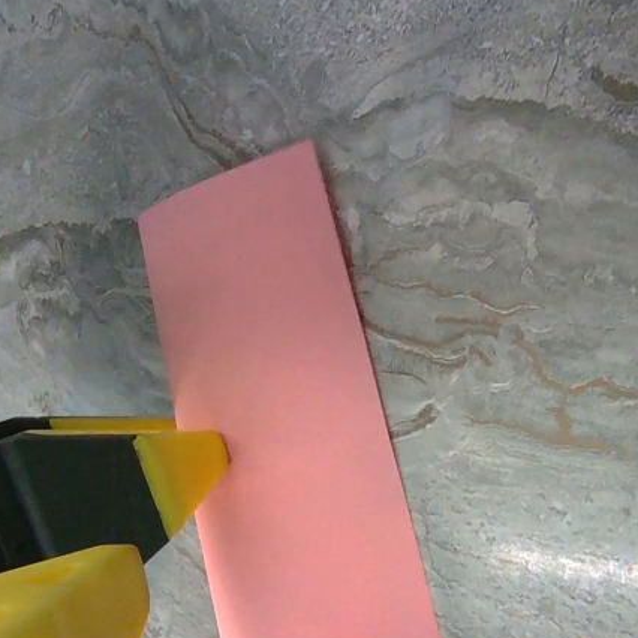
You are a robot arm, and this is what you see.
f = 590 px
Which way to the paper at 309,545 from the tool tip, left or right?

left

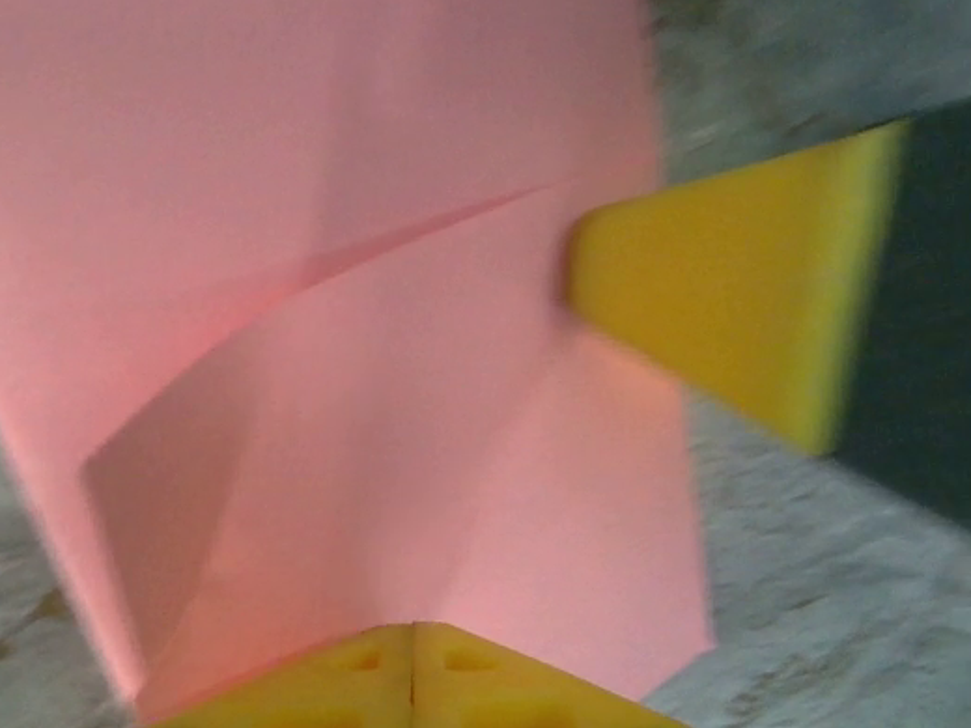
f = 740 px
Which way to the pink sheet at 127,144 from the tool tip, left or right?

left

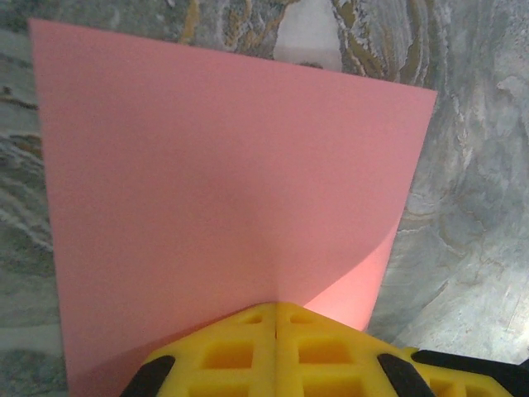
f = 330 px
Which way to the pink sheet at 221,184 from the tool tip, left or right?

left

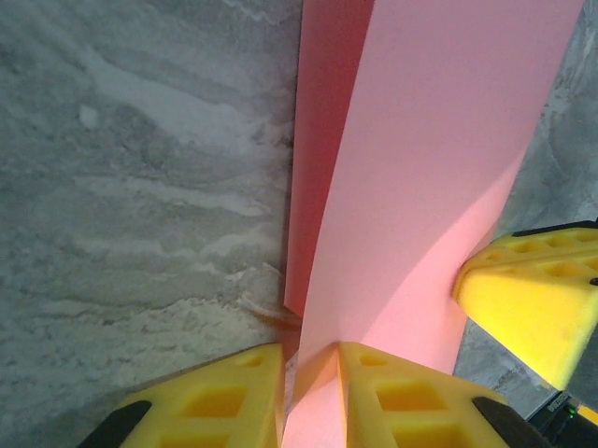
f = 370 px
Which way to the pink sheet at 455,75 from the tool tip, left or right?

right

